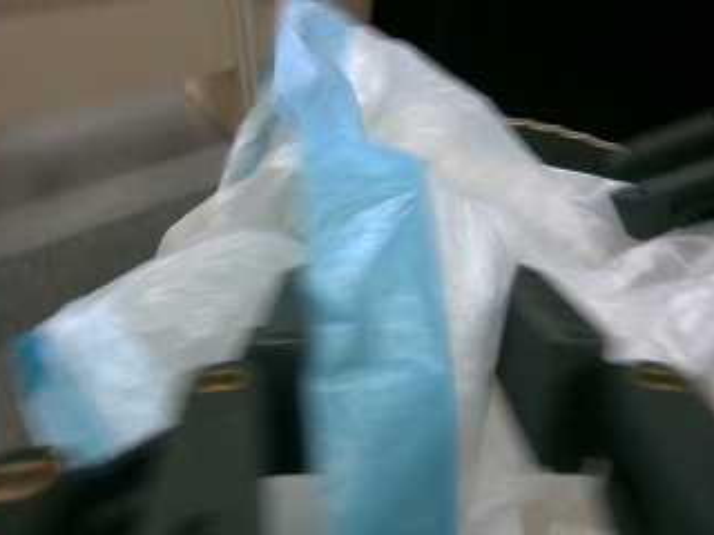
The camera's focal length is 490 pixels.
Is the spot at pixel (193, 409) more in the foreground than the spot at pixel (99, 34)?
Yes
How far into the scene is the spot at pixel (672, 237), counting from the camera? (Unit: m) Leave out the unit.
0.17
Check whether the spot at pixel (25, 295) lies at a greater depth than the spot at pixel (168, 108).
No
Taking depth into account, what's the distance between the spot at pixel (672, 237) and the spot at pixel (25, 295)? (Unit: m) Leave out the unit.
1.44
